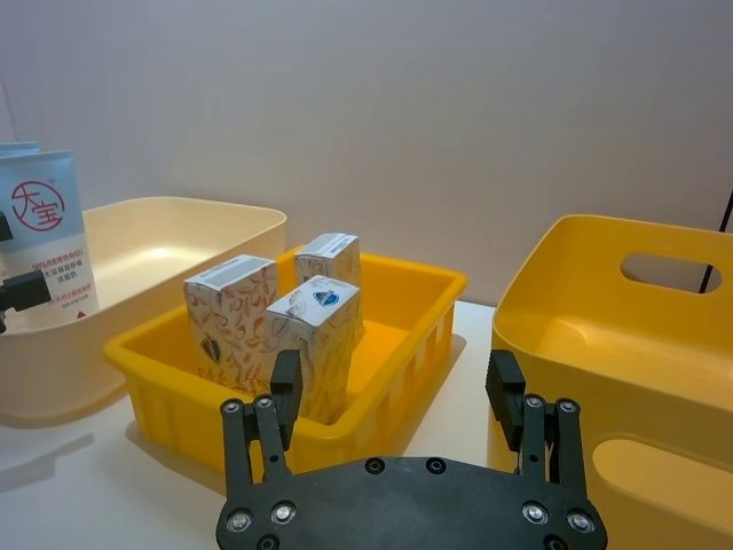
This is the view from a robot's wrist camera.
Query: From this vantage point, how far off is the spot at (478, 41)?
Result: Looking through the camera, the spot at (478, 41) is about 0.426 m away.
Query: what is distance of the spot at (0, 215) to the camera
Result: From where the picture was taken, the spot at (0, 215) is about 0.306 m away.
Query: Checking: how far is the spot at (416, 105) from my camera right now?
Result: By my estimate, the spot at (416, 105) is 0.469 m from the camera.
